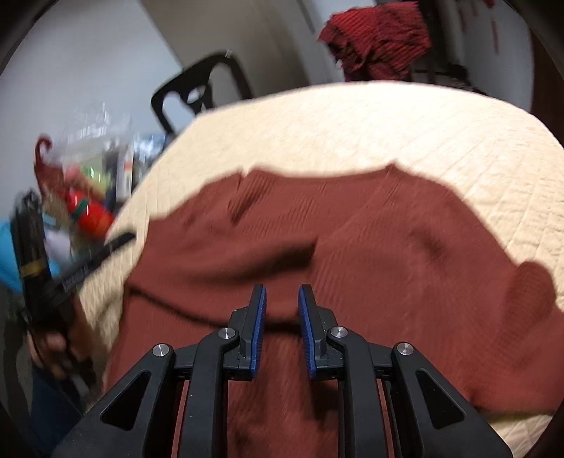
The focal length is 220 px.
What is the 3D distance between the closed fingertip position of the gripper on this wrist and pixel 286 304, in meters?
0.018

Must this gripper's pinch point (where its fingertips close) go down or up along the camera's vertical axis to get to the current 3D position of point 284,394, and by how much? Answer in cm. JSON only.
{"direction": "down", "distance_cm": 6.3}

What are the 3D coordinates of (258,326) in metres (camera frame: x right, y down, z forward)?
(-0.009, 0.037, 0.086)

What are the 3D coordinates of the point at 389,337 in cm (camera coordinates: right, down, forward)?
(6.6, 6.0, 10.8)

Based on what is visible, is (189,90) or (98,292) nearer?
(98,292)

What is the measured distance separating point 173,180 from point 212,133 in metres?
0.145

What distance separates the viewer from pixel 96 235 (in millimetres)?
355

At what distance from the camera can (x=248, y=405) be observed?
112 millimetres

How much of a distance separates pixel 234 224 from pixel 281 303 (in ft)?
0.320

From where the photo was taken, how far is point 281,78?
2.600 feet

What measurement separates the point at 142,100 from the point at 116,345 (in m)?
1.060

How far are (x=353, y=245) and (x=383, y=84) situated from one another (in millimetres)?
364

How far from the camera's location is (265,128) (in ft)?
1.099

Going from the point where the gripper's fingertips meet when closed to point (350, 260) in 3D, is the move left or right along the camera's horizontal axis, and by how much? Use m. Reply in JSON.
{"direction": "right", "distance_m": 0.049}

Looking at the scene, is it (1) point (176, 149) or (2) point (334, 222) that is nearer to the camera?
(2) point (334, 222)

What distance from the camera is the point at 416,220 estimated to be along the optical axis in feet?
0.454

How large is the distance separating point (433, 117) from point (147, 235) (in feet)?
1.414

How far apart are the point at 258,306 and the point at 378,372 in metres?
0.062

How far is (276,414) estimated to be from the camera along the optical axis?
0.340ft

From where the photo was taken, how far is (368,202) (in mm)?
168

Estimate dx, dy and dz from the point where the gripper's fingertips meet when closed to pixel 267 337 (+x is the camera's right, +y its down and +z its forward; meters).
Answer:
(-0.010, 0.033, 0.010)

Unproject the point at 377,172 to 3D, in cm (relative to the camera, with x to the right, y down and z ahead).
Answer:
(9.2, -6.0, 18.2)

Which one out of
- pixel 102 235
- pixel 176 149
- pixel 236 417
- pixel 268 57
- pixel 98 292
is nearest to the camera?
pixel 236 417

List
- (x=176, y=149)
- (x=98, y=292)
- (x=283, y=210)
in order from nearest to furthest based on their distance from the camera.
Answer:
(x=283, y=210) < (x=98, y=292) < (x=176, y=149)

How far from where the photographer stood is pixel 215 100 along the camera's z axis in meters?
0.677

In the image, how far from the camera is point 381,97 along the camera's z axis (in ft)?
0.907

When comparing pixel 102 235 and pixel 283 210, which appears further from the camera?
pixel 102 235
